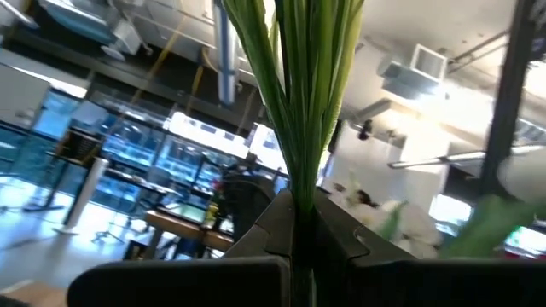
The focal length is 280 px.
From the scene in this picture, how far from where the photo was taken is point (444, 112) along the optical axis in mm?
3785

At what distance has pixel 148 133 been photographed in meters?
4.076

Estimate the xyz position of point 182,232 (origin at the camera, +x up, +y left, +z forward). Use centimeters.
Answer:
(-45.2, 55.2, 163.7)

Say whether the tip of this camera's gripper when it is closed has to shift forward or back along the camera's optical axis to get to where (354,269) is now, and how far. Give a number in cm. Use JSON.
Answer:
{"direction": "back", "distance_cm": 5.5}

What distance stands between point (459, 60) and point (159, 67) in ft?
13.288

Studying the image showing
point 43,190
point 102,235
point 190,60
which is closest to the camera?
point 102,235

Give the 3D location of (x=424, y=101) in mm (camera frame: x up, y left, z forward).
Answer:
(603, -1647, 3043)

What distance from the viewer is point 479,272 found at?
0.035 meters

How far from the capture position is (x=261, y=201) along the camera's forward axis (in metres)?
0.516

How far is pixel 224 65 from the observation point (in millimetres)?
2967

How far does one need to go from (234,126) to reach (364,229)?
4.383 metres

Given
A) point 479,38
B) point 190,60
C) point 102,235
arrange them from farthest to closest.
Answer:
point 190,60 → point 102,235 → point 479,38

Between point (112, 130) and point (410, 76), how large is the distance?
3.953 meters

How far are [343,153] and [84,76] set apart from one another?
14.115 ft

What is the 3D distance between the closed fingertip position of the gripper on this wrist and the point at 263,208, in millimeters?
410

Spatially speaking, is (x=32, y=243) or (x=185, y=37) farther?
(x=185, y=37)

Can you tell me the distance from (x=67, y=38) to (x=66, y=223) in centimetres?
282.7

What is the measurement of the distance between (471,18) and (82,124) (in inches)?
188.15

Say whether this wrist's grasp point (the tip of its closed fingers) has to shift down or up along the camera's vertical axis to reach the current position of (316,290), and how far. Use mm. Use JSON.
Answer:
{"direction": "down", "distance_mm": 23}

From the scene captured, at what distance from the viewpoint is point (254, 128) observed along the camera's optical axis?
14.481 feet

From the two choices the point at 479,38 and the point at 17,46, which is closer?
the point at 479,38

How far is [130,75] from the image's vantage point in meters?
4.244

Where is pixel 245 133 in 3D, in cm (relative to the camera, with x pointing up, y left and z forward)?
(36.1, 48.3, 437.6)

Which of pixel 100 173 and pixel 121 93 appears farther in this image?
pixel 121 93

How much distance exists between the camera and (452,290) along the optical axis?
0.117ft

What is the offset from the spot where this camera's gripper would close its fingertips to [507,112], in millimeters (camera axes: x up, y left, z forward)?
(101, -420, 398)

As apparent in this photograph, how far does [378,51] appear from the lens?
10.326ft
